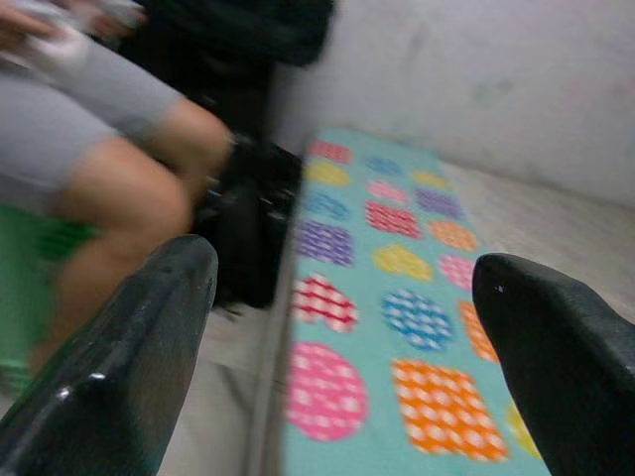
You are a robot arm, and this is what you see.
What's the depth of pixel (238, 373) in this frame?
92.0 cm
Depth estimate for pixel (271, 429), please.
46.4 cm
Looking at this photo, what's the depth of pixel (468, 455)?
45.8 cm
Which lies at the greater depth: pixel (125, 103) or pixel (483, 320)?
pixel (125, 103)
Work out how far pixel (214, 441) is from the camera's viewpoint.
80.0 cm
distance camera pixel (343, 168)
108.8 cm
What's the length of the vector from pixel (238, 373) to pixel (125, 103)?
60.5 cm
